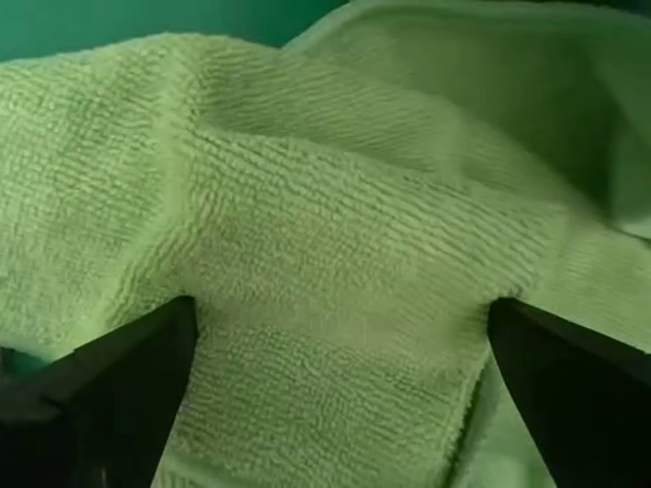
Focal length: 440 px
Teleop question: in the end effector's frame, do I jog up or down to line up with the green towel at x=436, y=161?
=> Up.
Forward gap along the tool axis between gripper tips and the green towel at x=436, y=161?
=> 2.0 centimeters.
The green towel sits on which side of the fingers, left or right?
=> Right.
